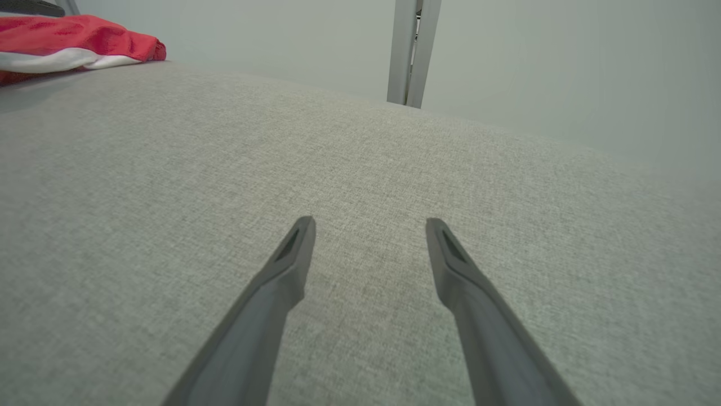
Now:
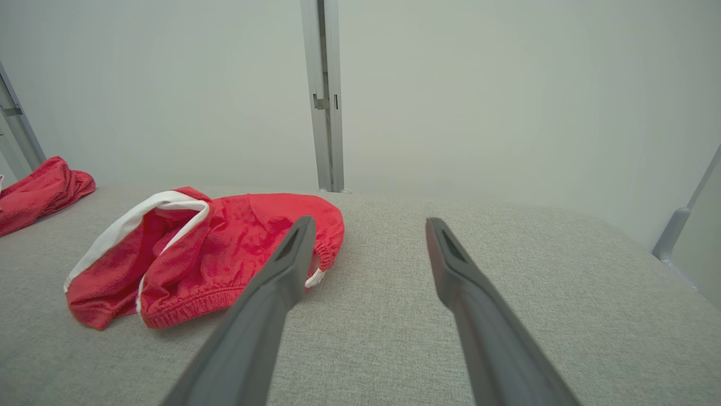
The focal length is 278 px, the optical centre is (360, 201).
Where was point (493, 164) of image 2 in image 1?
[666, 113]
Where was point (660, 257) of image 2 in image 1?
out of view
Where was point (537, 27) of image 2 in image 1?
out of view
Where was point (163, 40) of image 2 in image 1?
out of view
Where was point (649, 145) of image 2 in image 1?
out of view
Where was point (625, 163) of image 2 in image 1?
out of view
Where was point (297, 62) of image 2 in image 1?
out of view
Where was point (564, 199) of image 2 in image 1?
out of view
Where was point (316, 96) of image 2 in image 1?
out of view
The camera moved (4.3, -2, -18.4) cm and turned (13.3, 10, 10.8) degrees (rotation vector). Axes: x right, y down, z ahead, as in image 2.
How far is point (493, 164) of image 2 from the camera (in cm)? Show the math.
In image 1: (666, 113)
Lens distortion: too large to triangulate
Estimated depth ≈ 72.2 cm
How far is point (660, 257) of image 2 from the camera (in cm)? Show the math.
In image 1: out of view, so can't triangulate
Estimated depth ≈ 75.6 cm
